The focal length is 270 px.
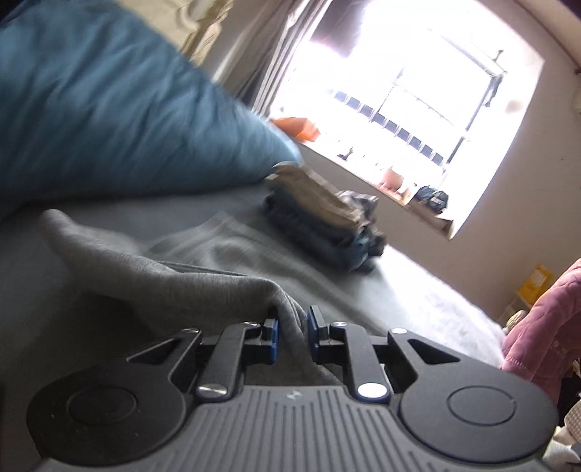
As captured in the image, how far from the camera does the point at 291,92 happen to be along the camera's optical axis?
6.640ft

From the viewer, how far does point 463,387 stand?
0.053 metres

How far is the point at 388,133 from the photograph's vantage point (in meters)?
2.054

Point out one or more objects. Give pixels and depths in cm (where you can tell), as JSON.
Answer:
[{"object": "grey bed cover", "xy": [418, 287]}, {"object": "bright window", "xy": [418, 91]}, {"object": "pink garment", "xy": [545, 327]}, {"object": "blue pillow", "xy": [109, 127], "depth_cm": 25.7}]

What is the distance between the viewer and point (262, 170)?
0.686 meters

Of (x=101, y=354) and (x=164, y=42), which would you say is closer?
(x=101, y=354)

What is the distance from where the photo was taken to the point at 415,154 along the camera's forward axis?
6.772 ft

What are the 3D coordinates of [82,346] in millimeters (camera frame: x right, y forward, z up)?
(-175, 162, -83)

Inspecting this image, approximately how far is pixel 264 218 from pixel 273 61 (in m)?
1.142

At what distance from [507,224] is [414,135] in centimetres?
109.3

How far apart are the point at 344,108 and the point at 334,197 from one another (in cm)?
184.7

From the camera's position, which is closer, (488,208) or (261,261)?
(261,261)

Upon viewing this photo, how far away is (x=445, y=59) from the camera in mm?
1730

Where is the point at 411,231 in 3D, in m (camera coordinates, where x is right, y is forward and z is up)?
(0.770, 1.623, 0.101)

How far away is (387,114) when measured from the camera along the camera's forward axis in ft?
6.621

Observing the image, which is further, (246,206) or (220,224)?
(246,206)

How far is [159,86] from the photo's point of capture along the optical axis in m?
0.335

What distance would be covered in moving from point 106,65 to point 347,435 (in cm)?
41.2
